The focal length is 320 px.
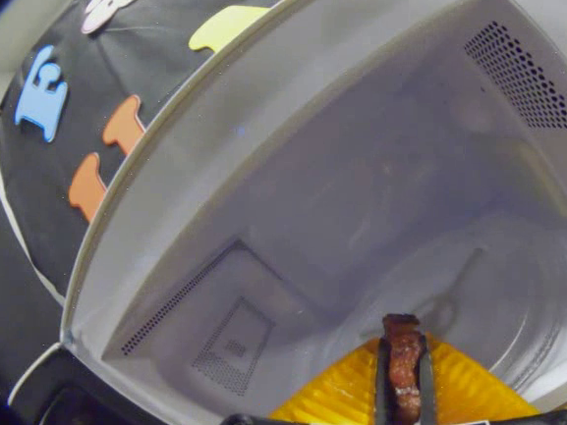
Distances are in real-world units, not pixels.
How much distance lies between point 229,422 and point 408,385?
0.062m

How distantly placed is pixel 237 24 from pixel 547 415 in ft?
2.319

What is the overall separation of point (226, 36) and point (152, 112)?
0.218 meters

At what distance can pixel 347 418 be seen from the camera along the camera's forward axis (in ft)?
0.230

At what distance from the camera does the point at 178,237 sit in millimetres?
98

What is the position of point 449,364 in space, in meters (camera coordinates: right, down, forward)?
(0.057, 0.066, 0.092)

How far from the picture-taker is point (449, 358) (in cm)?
9.7

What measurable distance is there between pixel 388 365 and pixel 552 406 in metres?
0.131

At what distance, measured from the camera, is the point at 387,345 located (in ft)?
0.379

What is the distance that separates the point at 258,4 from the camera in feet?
1.662

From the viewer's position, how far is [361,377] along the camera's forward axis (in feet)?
0.314

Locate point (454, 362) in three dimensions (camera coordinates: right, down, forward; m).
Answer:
(0.059, 0.066, 0.093)

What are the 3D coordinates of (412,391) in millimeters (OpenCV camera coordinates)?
(37, 69, 83)

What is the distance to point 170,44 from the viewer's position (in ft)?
1.858

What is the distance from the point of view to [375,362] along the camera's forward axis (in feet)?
0.347

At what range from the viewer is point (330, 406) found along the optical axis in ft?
0.255
